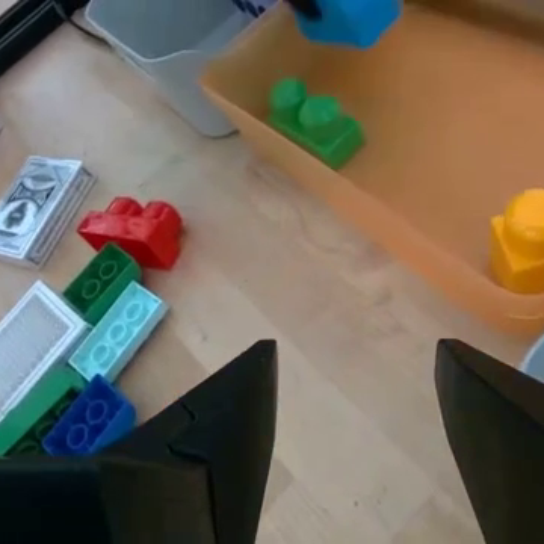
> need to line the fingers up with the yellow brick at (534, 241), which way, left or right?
right
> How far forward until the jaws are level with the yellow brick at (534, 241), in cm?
Roughly 9.7cm.
